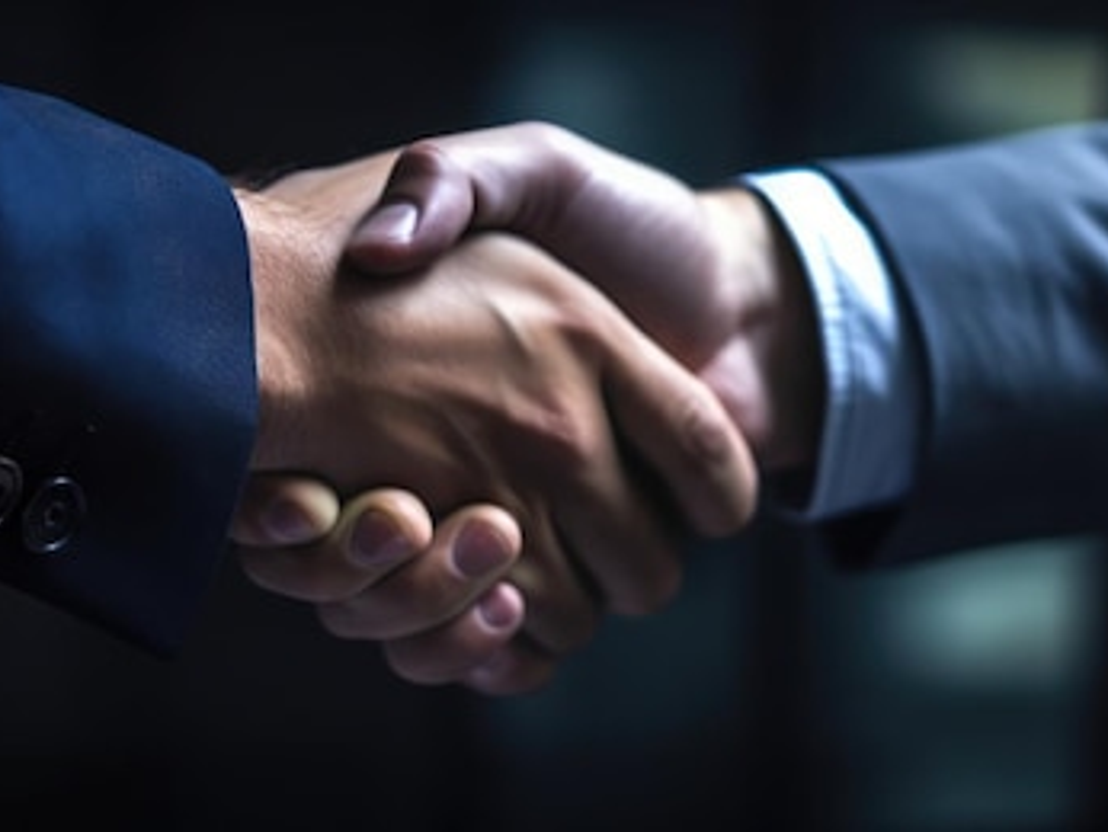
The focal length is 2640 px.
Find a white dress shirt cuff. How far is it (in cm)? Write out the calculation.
Location: (850, 350)
Opposite edges: (814, 171), (875, 504)
Apparent span = sqrt((875 - 814)^2 + (504 - 171)^2) = 339 px
Physical span ≈ 9.5 cm
Distance from the camera = focal length * physical span / apparent span = 2640 * 9.5 / 339 = 74.0 cm
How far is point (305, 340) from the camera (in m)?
0.650
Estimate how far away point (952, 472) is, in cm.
72.9
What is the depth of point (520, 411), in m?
0.703
